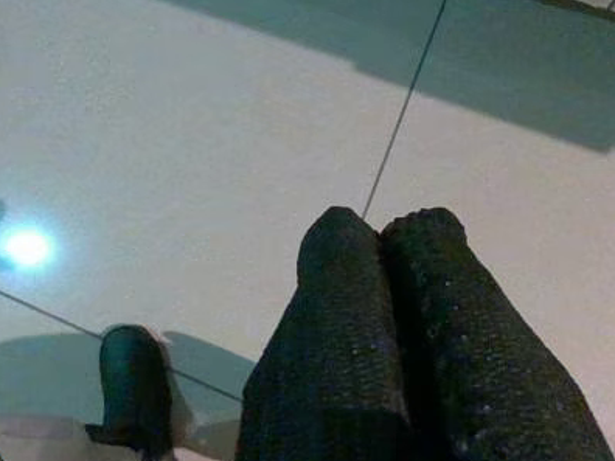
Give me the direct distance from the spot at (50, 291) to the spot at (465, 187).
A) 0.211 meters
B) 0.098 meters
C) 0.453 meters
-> C)
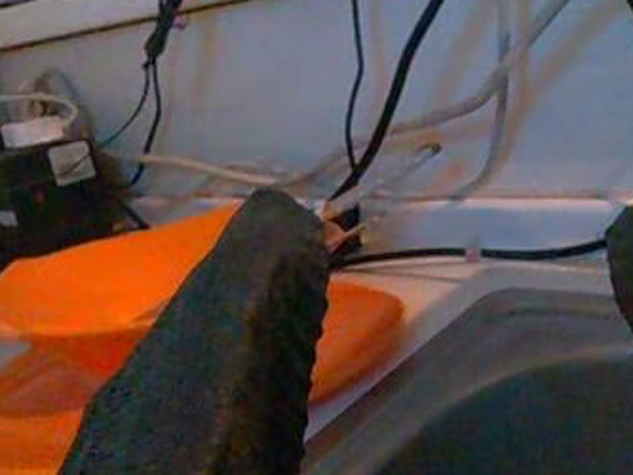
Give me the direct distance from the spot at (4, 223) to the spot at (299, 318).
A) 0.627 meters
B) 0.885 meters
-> A)
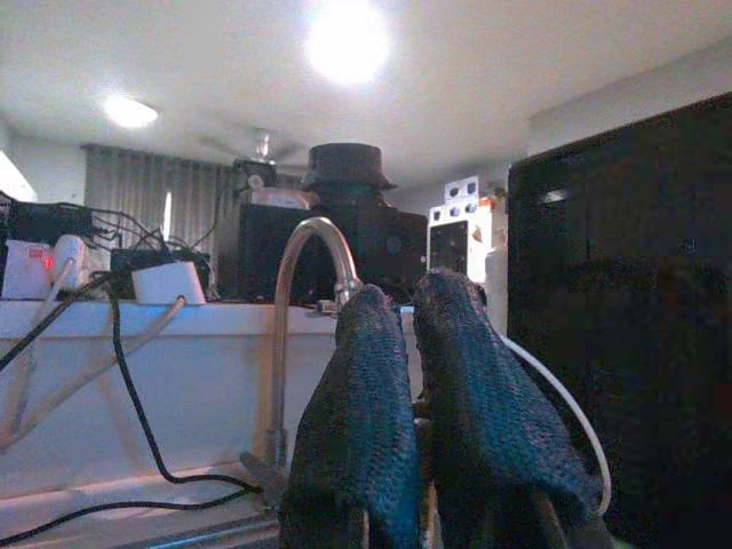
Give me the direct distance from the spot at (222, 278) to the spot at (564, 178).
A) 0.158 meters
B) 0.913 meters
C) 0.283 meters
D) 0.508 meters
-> D)
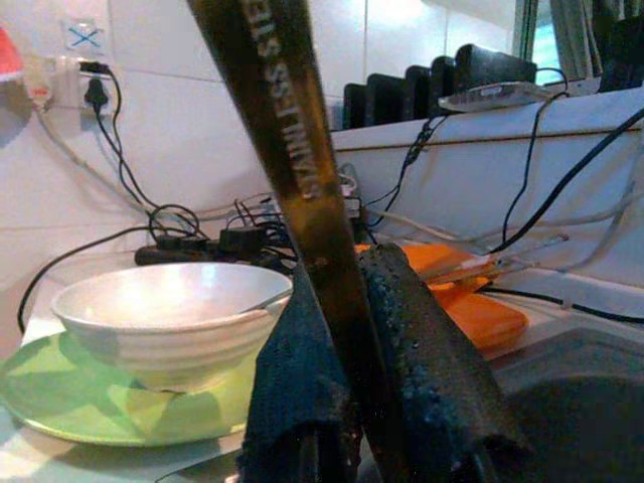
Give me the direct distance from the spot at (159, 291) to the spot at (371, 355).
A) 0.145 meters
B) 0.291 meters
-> B)
